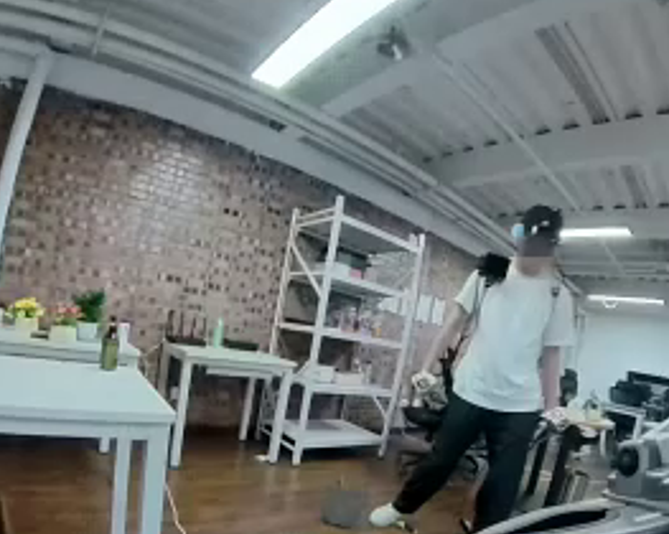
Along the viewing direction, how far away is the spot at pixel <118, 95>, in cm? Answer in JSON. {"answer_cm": 247.6}
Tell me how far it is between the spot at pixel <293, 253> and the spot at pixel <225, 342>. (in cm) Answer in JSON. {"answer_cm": 98.7}
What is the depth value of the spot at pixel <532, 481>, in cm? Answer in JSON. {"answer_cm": 284.0}
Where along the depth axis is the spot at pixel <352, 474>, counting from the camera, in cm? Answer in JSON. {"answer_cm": 257.2}
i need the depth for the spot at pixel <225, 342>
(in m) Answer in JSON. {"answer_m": 2.859}
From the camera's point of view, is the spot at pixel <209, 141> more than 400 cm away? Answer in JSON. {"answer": false}
